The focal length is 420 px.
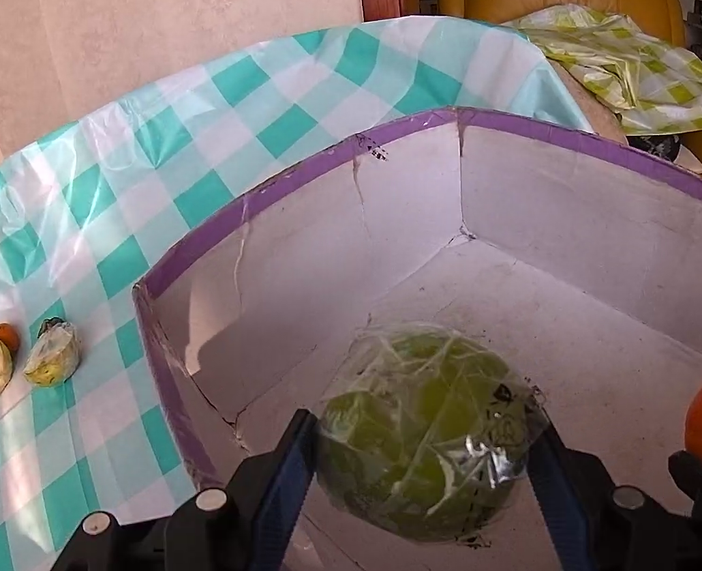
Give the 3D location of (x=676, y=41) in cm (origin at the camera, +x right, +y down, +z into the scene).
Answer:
(100.2, -83.9, 88.5)

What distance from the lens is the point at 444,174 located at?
298 mm

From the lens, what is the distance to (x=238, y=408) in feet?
0.812

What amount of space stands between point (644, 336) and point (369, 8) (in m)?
0.633

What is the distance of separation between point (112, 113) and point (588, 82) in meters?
0.821

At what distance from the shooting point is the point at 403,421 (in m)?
0.089

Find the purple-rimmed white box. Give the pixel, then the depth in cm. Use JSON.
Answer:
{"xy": [629, 158], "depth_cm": 20.0}

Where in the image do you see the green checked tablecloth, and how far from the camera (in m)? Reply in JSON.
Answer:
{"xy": [84, 192], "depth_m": 0.413}

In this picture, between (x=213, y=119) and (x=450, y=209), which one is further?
(x=213, y=119)

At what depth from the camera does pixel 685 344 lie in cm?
21.8

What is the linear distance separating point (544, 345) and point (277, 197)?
187 mm

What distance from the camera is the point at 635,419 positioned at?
0.635ft

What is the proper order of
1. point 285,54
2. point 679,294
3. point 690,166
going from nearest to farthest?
point 679,294 → point 285,54 → point 690,166

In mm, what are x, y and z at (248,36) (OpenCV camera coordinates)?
(-208, -461, 671)

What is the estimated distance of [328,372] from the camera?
262mm

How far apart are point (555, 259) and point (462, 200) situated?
0.086 m

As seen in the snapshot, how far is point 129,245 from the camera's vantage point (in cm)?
41.2

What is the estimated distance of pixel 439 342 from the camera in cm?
10.6

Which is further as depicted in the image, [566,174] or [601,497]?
[566,174]
